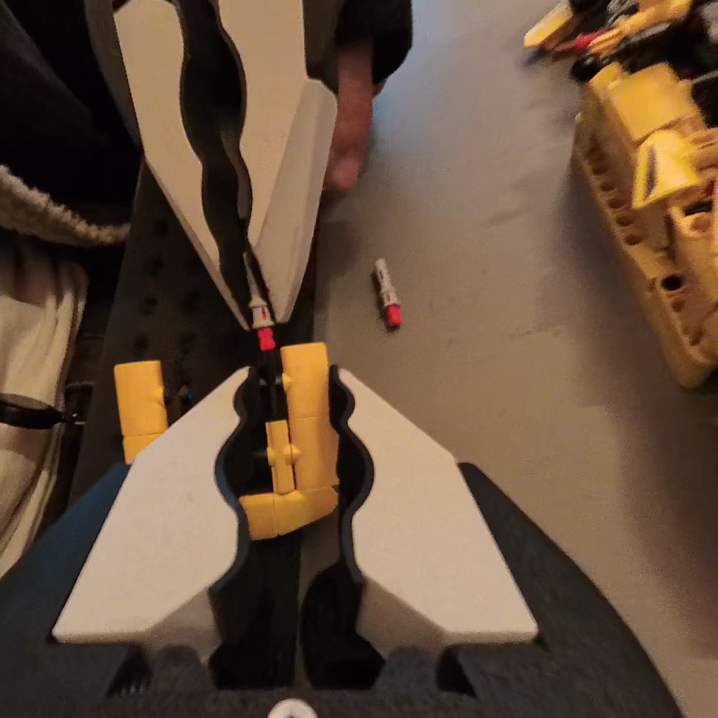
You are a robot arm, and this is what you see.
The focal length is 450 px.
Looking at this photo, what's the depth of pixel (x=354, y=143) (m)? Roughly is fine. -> 0.15 m
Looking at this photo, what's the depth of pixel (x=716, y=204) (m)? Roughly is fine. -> 0.12 m
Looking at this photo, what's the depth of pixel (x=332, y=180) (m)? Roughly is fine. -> 0.16 m
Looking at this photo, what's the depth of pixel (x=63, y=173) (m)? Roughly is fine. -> 0.28 m
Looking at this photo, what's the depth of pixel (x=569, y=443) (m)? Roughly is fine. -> 0.15 m
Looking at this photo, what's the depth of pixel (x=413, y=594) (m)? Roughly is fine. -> 0.07 m
